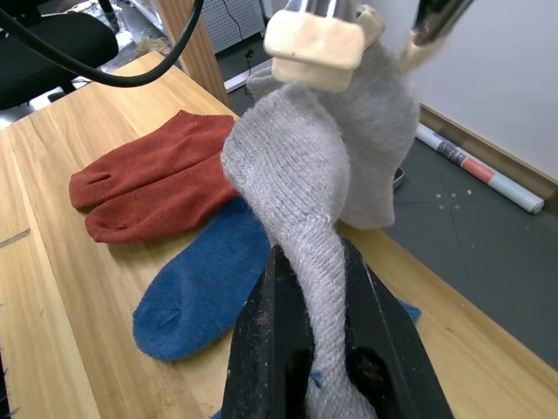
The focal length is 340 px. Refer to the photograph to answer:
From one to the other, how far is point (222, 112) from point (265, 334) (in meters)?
0.396

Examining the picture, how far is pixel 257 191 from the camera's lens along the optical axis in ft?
0.266

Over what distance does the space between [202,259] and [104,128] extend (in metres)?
0.278

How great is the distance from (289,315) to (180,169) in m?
0.326

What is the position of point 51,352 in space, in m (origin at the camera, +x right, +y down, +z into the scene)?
(-0.185, 0.117, 0.271)

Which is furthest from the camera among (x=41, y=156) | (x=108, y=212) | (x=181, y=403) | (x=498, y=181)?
(x=498, y=181)

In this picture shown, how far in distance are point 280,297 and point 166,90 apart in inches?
18.96

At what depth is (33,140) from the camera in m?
0.463

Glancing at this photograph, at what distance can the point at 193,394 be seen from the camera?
235 mm

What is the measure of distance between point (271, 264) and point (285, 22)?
2.99 inches

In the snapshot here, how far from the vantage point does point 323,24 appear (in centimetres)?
10.3

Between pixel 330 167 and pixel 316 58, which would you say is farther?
pixel 316 58

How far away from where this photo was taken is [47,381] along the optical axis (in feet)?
0.841

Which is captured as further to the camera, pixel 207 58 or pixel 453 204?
pixel 453 204

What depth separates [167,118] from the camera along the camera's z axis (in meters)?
0.439

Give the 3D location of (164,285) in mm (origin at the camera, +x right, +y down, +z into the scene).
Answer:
(-93, 63, 271)

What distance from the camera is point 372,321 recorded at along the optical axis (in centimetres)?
6.2

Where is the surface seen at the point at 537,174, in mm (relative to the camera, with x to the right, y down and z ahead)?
(716, -91, 941)

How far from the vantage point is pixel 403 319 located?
0.211ft

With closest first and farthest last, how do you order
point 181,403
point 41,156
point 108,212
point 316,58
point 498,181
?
point 316,58, point 181,403, point 108,212, point 41,156, point 498,181

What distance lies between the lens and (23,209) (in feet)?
1.239

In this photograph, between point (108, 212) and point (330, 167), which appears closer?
point (330, 167)

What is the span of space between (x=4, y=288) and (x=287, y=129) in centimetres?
35.9
